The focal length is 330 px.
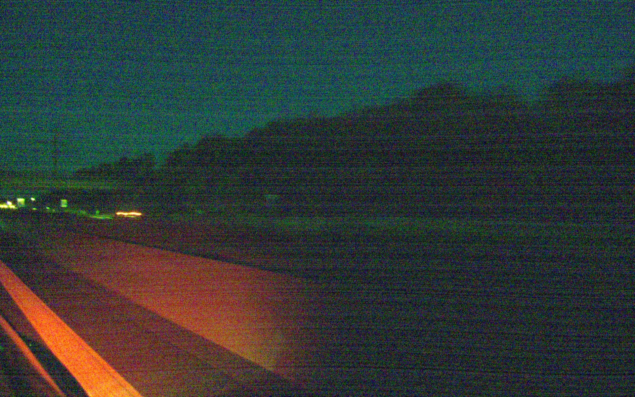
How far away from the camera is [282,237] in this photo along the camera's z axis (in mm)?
17303

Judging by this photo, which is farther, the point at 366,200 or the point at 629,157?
the point at 366,200

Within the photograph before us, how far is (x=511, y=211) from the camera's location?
24.0 m

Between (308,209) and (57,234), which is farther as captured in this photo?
(308,209)

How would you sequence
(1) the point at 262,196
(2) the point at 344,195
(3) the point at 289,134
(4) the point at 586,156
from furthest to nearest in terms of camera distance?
(3) the point at 289,134
(1) the point at 262,196
(2) the point at 344,195
(4) the point at 586,156

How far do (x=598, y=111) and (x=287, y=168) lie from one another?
30.7 meters

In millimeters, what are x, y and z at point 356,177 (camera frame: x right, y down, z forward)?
(4143, -1893, 31542)

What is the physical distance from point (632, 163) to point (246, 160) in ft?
144

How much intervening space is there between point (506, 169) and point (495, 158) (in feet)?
3.82

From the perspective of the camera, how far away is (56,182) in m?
64.9

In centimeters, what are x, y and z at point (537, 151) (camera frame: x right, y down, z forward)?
(1653, -333, 2428)

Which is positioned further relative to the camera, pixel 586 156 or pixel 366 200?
pixel 366 200

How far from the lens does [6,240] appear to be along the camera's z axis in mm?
13655

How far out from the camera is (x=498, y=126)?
27.7 meters

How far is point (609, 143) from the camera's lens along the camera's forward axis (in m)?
23.4

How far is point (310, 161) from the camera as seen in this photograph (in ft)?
132

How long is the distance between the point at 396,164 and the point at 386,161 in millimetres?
1081

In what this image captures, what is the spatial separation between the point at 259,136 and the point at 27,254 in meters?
43.6

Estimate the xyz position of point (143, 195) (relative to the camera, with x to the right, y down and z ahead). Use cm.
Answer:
(-3606, -49, 7023)

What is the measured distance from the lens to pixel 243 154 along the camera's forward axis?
168 ft

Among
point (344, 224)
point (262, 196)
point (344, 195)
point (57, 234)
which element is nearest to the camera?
point (344, 224)

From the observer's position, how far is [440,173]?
91.1ft

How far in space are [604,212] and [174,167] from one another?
220 ft
